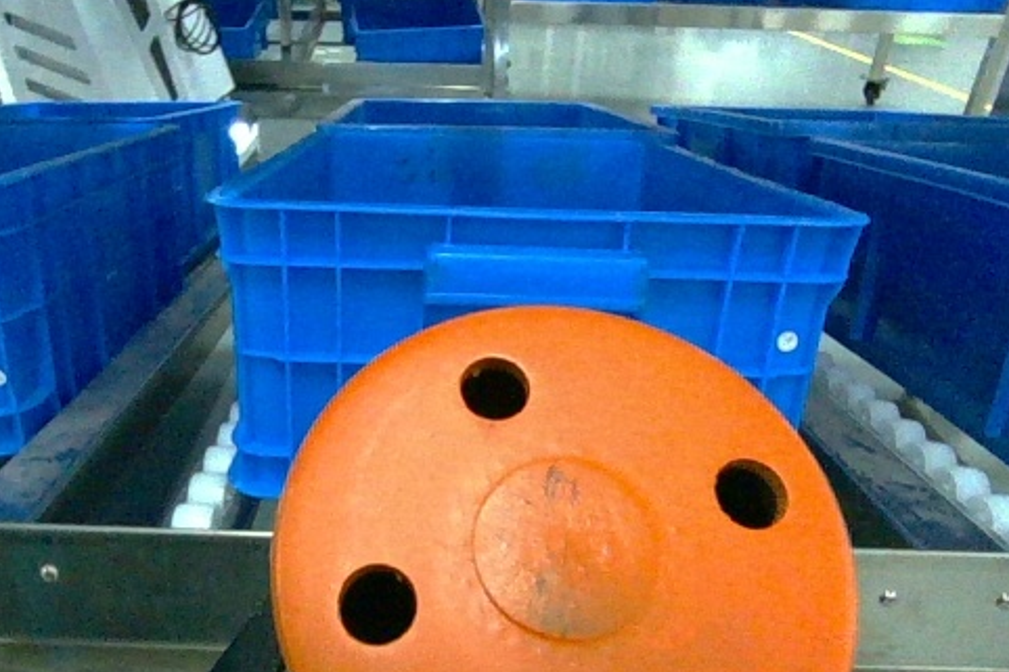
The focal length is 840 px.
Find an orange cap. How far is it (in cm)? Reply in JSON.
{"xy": [568, 591], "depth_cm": 6.4}
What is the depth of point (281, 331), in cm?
42.9
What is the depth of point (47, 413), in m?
0.524
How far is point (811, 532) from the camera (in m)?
0.066
